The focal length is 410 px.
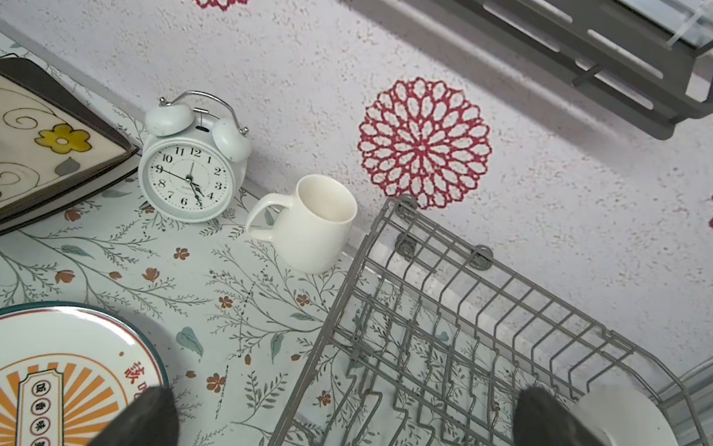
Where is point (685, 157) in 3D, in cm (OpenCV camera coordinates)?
(35.2, -6.8, 43.8)

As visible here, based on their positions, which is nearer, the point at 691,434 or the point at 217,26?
the point at 217,26

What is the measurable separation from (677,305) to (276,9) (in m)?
0.61

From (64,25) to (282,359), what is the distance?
0.56m

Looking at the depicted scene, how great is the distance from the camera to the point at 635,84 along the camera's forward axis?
30.4 cm

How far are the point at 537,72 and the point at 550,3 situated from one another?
100mm

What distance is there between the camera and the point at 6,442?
27.9cm

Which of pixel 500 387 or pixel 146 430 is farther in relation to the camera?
pixel 500 387

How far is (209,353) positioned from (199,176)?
0.17 meters

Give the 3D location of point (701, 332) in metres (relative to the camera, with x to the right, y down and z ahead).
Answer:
(0.436, 0.126, 0.539)

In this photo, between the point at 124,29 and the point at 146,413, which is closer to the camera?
the point at 146,413

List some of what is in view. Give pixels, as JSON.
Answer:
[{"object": "grey wire dish rack", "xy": [461, 304]}]

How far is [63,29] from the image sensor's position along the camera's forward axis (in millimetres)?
577

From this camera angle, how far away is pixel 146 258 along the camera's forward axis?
43.3cm

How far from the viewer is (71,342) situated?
0.33 m

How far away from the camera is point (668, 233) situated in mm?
486

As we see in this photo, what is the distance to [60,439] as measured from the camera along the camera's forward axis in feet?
0.96

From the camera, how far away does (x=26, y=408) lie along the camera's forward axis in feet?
0.96
